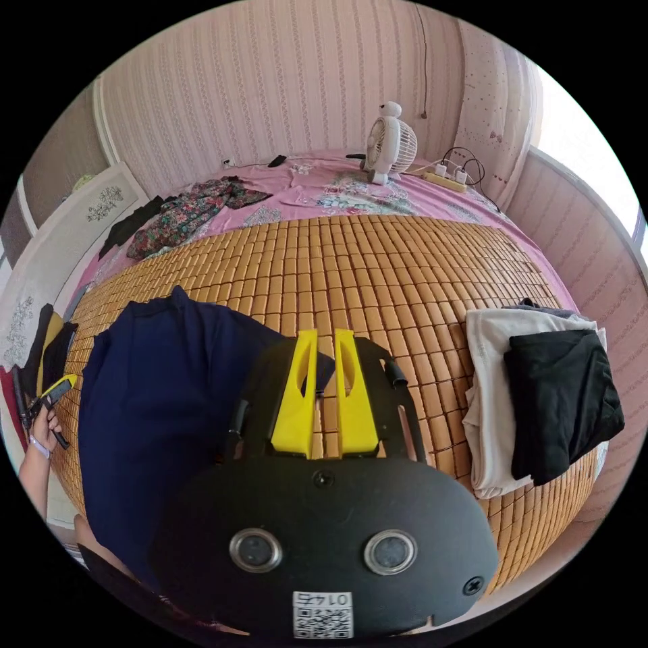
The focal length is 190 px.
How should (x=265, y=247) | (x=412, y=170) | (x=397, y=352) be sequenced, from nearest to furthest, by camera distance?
(x=397, y=352), (x=265, y=247), (x=412, y=170)

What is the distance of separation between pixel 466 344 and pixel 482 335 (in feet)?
0.085

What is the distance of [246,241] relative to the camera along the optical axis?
364 mm

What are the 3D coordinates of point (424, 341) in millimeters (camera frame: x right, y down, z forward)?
(125, 13, 222)

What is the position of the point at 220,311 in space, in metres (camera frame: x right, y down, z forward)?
(-0.156, -0.030, 0.251)

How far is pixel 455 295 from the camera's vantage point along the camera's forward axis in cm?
25.3

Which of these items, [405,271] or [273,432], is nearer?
[273,432]

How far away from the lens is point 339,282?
0.279 metres

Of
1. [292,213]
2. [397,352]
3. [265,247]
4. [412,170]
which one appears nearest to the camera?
[397,352]

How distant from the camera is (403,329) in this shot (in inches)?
9.23

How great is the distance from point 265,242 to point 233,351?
243 millimetres

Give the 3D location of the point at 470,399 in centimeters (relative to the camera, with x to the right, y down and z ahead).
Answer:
(16.7, 7.9, 17.3)

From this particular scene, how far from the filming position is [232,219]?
1.417 ft

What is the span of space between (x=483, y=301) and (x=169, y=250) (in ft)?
2.454

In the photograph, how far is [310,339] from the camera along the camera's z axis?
0.344 ft

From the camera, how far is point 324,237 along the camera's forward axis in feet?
1.127

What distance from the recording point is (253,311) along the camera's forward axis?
0.262 meters

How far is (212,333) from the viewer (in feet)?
0.767

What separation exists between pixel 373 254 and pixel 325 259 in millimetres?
86

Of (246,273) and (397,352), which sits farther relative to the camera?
(246,273)

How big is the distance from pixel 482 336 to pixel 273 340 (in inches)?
10.66

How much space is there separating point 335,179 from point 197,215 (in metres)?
0.478

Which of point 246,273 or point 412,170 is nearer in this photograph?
point 246,273
